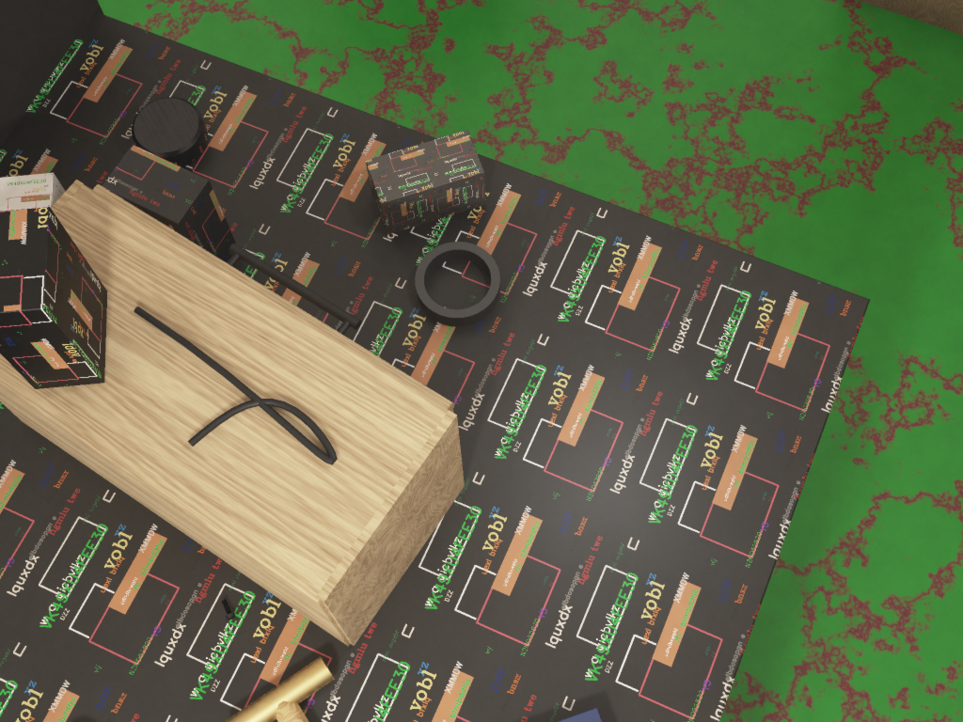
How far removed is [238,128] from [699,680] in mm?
837

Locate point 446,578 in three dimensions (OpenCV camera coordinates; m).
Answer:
(-0.037, 0.226, 1.262)

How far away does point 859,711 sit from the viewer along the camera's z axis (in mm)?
1884

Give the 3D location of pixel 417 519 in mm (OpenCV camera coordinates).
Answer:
(-63, 154, 1182)

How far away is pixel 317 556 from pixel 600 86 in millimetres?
1517

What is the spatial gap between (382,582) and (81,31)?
834 mm

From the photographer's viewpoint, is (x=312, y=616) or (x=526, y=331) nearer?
(x=312, y=616)

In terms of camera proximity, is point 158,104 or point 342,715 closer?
point 342,715

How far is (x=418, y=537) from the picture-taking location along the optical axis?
1229 mm

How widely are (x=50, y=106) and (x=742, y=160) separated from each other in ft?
4.208

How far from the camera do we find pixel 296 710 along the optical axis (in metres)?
1.192

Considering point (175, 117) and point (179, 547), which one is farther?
point (175, 117)

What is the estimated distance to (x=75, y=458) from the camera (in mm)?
1317

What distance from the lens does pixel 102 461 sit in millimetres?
1139

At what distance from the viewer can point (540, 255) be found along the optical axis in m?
1.406

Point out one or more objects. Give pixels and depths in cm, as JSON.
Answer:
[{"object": "box", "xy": [427, 181], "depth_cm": 136.1}]

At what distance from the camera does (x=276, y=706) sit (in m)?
1.190

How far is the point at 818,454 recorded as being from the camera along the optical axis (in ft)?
6.715
